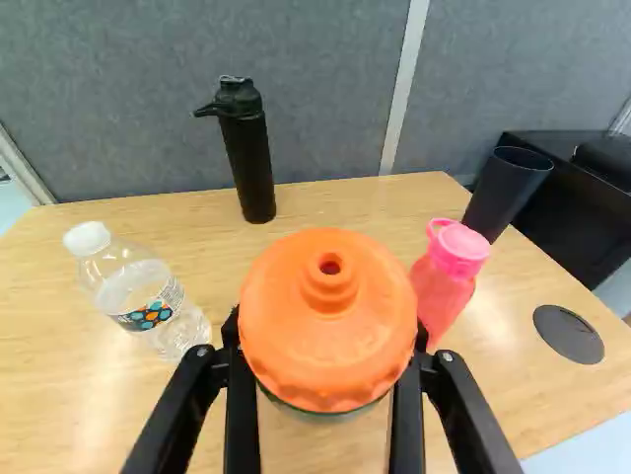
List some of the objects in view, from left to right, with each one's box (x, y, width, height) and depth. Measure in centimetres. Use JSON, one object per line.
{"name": "clear plastic water bottle", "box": [63, 221, 148, 140], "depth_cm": 19.7}
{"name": "black water bottle", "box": [193, 75, 83, 148], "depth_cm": 34.5}
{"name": "pink bottle", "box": [410, 218, 80, 130], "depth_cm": 21.9}
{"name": "black cup", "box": [461, 146, 93, 97], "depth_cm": 36.1}

